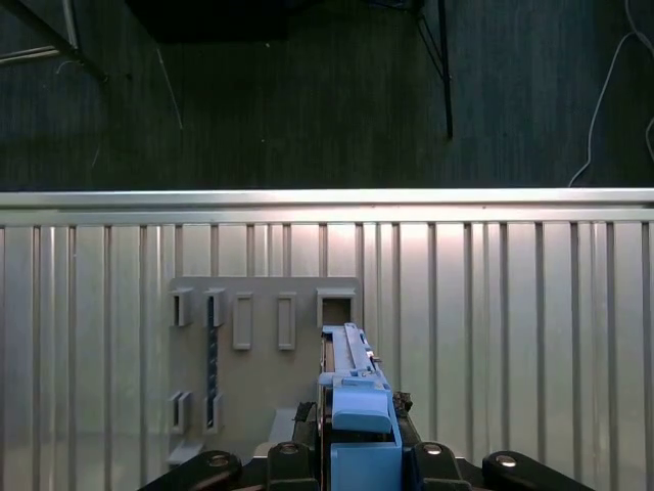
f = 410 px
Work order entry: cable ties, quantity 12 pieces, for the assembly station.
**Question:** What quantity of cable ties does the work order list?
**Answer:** 12 pieces

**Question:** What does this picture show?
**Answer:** A blue and black gripper reaches over a grey plate with raised rectangular holders on a ridged metal surface, with a dark floor and some cables beyond its edge.

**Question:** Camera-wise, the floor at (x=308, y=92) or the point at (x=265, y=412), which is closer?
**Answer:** The point at (x=265, y=412)

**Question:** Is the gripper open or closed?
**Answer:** It appears to be closed.

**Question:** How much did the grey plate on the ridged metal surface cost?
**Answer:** The photo can't tell us its price.

